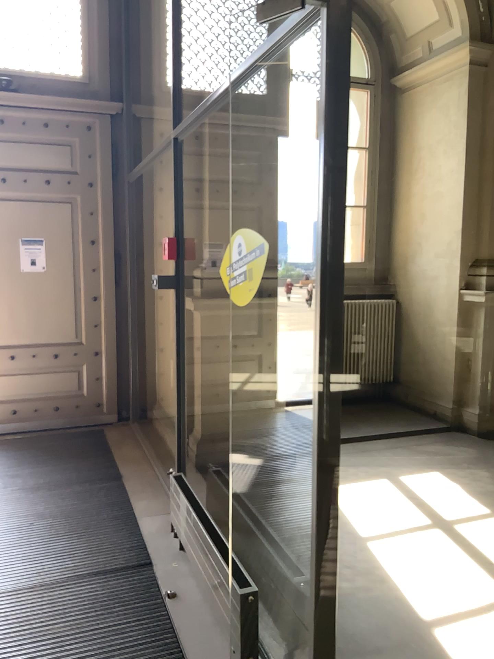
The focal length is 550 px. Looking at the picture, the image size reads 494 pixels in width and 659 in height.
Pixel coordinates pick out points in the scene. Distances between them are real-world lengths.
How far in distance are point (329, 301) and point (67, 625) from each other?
1.90 meters

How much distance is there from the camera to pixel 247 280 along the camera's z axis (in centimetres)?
222

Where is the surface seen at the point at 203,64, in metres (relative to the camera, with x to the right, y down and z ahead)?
(-0.32, -1.93, 4.14)

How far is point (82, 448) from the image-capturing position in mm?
4570

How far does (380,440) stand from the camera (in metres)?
4.89

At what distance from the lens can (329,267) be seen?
1.59m

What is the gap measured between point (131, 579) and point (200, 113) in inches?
91.0

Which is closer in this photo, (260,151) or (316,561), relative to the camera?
(316,561)

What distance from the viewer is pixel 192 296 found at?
4203mm

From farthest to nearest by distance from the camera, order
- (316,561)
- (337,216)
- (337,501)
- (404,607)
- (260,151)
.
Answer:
1. (260,151)
2. (337,501)
3. (404,607)
4. (316,561)
5. (337,216)

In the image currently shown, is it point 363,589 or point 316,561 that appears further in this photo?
point 363,589

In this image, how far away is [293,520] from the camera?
337 centimetres

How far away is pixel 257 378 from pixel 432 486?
150 cm

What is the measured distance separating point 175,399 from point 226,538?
126 centimetres

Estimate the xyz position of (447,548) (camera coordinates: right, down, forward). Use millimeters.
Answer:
(1122, 1257, 3072)

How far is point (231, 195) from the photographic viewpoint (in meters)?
4.23

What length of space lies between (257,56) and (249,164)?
232 centimetres

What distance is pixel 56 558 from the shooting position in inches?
115

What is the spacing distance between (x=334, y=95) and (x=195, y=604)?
2.21 meters

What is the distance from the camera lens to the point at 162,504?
3.52 m

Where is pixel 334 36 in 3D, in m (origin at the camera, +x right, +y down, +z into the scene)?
(0.24, -0.78, 1.51)

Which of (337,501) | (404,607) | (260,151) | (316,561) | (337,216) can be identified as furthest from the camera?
(260,151)
